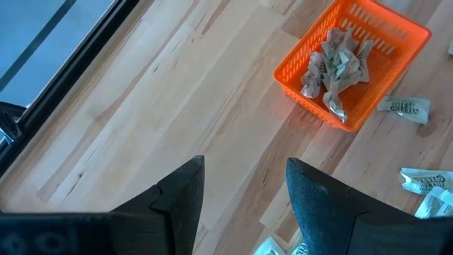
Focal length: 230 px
<question>Gripper needs to face the orange bin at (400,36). What's the shift across and up/down?</question>
<answer>20.3 cm right and 6.8 cm up should do it.</answer>
<question>What is the depth gap between the gripper fingertips and the orange bin, along the approach direction only?</question>
<answer>Estimated 20.8 cm.</answer>
